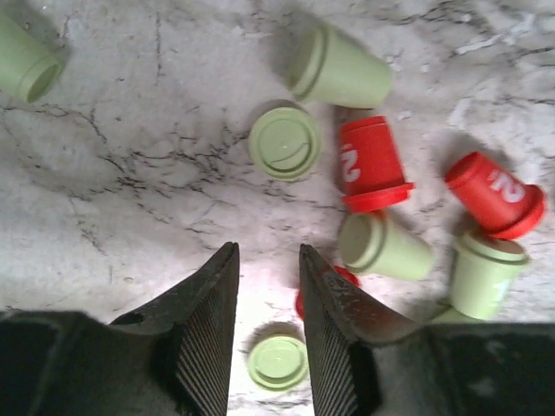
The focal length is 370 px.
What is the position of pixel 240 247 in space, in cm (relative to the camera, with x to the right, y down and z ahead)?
(-2.0, 2.1, 20.2)

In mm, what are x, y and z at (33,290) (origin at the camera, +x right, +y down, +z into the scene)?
(-129, 44, 191)

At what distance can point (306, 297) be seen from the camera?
0.111 m

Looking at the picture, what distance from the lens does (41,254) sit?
189mm

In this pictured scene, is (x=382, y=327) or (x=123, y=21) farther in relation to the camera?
(x=123, y=21)

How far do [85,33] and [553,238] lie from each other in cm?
28.6

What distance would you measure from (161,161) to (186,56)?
5.4 centimetres

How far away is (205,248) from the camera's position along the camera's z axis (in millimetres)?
199

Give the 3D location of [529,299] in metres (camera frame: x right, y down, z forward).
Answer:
(0.158, 0.058, 0.232)

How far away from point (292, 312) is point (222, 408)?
122mm

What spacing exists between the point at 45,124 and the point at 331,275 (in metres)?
0.159

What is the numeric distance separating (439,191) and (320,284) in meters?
0.141

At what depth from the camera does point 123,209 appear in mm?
190

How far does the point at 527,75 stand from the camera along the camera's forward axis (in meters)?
0.206

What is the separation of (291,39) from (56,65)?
111 mm

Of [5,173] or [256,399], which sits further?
[256,399]

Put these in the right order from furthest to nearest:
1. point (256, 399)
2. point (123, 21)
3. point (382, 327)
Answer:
point (256, 399) > point (123, 21) > point (382, 327)

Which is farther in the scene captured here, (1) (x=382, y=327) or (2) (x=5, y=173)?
(2) (x=5, y=173)

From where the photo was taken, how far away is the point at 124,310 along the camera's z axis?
20.0 centimetres

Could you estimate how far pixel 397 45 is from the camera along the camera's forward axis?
0.193 meters

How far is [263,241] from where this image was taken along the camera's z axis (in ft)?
0.665

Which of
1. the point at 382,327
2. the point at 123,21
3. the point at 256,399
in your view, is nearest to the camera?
the point at 382,327

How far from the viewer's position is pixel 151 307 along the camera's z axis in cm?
8.3
